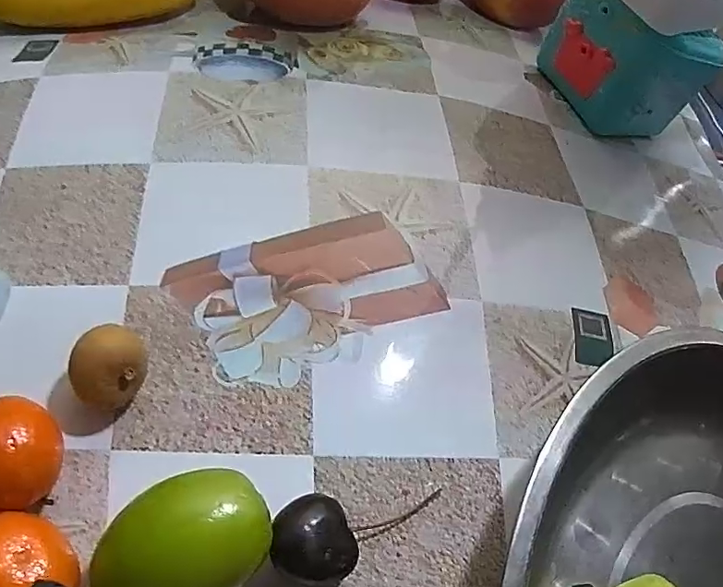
The estimated depth of pixel (686,260) from the camera is 274 mm.
The camera sees pixel (515,475) at a depth of 192 mm.
Pixel (548,229) lies at roughly 253 mm from the camera.
Pixel (78,378) is at a depth of 157 mm.
Pixel (331,224) has a depth from the camera of 228 mm.
